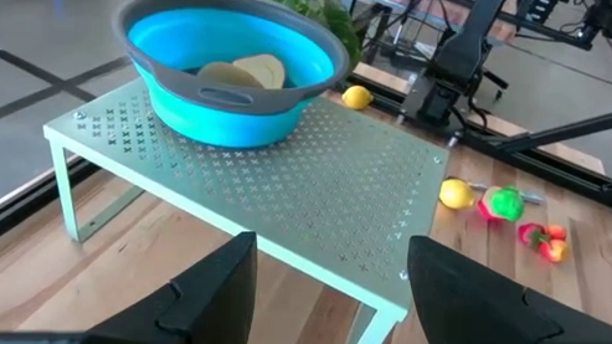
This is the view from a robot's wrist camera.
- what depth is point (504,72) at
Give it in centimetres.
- 327.5 cm
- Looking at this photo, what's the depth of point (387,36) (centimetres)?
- 272.5 cm
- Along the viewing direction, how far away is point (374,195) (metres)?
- 0.353 m
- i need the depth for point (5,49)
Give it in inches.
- 84.7 in
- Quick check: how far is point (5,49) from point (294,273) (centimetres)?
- 247.4 cm
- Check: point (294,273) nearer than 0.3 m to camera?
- No
